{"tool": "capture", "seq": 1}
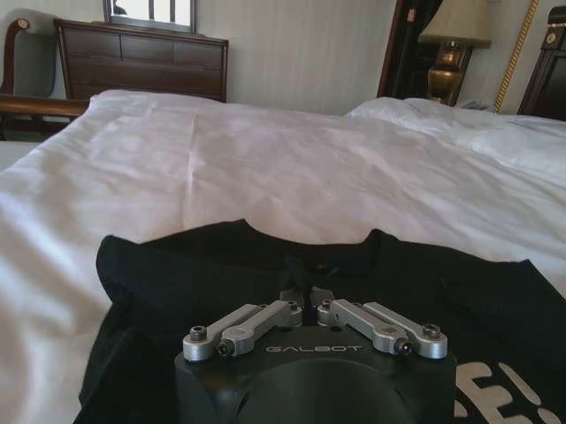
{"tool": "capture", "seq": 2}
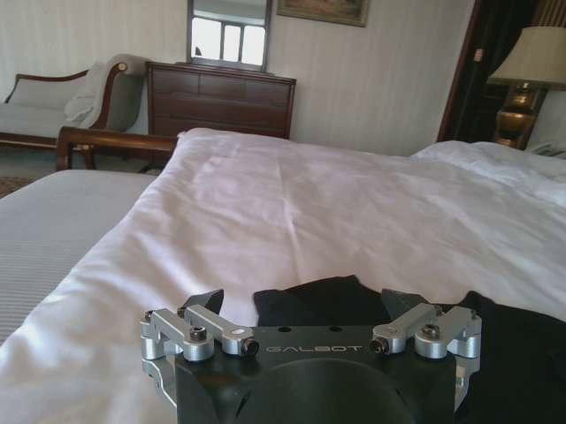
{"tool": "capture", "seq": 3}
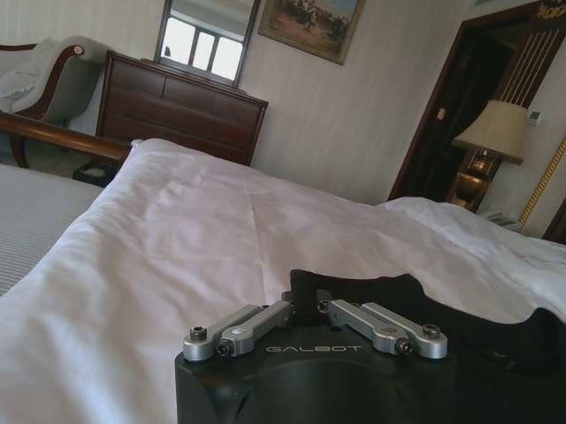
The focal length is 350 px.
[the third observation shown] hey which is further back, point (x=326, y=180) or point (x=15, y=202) point (x=326, y=180)
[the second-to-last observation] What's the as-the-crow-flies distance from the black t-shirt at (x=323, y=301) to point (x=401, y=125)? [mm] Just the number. 3429
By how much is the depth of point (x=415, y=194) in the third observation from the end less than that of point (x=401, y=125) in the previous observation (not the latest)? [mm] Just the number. 2855
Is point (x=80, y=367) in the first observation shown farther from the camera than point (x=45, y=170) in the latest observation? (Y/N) N
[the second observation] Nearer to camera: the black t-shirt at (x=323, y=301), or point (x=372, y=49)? black t-shirt at (x=323, y=301)
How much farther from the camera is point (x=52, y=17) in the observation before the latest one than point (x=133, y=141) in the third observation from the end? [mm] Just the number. 2165
